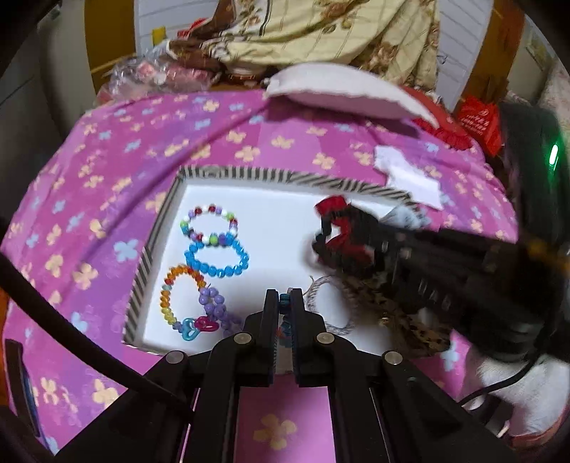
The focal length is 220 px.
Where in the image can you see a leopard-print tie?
[409,320]

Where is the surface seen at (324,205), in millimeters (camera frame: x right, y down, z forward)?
(52, -44, 283)

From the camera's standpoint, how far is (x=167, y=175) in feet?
0.954

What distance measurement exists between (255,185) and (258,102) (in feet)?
1.014

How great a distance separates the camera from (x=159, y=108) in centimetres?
43.5

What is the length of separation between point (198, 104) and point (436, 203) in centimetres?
57.1

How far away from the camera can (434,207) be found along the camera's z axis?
1.049 feet

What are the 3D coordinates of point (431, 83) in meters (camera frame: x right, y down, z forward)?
(0.705, -0.748, 0.675)

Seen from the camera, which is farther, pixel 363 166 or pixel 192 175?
pixel 363 166

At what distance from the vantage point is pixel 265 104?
45.0 cm

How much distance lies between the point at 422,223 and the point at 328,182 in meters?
0.142

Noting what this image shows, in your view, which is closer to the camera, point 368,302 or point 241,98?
point 368,302

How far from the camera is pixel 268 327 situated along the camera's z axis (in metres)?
0.084

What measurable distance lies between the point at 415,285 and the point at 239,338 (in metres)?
0.086

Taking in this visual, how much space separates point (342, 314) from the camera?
21.7 centimetres

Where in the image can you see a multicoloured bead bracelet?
(285, 300)

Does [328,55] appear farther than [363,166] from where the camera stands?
Yes

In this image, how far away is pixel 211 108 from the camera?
43.2 cm

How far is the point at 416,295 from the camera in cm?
9.5
